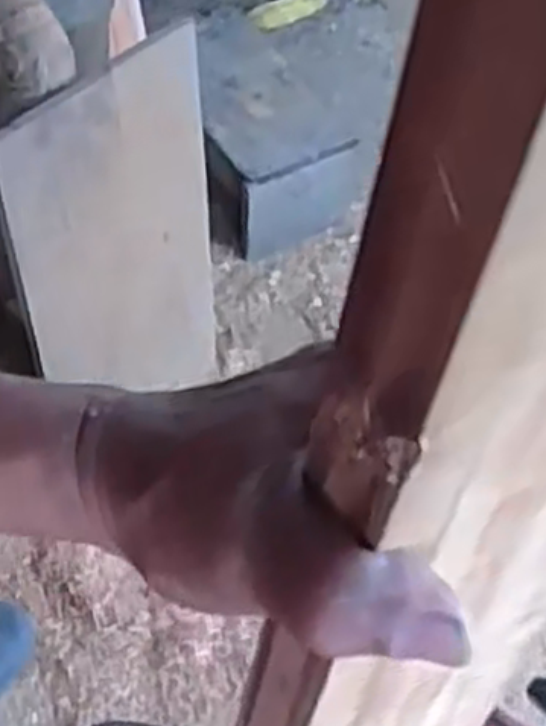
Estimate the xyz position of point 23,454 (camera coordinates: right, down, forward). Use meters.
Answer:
(-0.067, 0.025, 0.291)

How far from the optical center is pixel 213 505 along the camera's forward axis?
0.851 ft

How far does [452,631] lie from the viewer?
233mm

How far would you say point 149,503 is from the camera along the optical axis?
0.893 ft

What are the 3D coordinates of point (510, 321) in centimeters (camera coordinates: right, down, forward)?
(3.8, -0.7, 18.7)

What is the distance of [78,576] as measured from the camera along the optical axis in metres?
1.30

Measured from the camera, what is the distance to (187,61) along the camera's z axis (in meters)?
1.03

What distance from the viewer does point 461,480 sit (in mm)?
228

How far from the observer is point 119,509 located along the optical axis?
0.28 meters

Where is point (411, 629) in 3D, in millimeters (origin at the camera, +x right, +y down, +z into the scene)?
(27, 54, 232)

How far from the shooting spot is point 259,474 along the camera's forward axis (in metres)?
0.25

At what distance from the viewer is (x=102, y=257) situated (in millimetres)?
1124
